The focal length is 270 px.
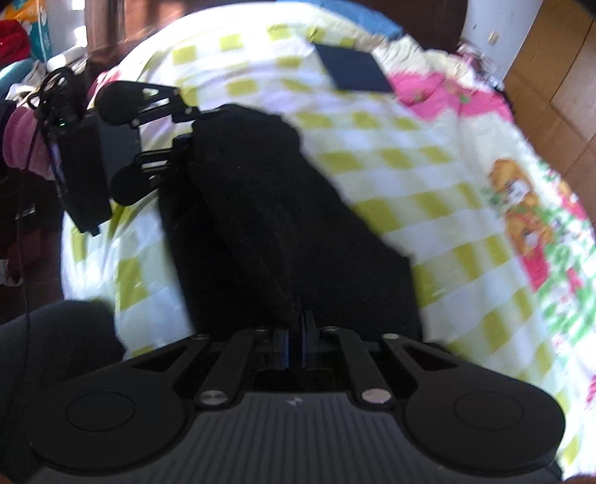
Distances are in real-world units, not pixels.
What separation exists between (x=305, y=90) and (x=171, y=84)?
267 millimetres

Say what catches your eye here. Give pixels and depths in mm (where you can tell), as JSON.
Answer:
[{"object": "yellow-and-white chequered bed cover", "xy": [410, 168], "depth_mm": 425}, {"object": "black pants", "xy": [261, 223]}, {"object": "folded dark blue garment", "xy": [354, 69], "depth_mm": 564}]

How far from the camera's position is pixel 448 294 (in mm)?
299

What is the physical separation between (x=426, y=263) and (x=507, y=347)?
182 mm

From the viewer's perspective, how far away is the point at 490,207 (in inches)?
16.88

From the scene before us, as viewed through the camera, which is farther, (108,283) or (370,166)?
(370,166)

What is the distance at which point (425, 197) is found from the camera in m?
0.39

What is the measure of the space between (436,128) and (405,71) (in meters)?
0.27

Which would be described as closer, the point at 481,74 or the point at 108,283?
the point at 108,283

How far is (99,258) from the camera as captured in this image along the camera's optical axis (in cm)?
27.3

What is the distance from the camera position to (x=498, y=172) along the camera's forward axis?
53.4cm

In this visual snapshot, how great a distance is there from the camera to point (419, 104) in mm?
597

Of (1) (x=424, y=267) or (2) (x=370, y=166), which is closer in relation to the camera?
(1) (x=424, y=267)

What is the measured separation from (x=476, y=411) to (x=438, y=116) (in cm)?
69.9

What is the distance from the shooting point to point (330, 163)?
1.257ft

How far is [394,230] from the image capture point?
0.34 metres

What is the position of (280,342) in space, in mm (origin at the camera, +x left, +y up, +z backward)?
(5, -34, -97)

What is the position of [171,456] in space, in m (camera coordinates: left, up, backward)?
(0.022, -0.037, -0.035)
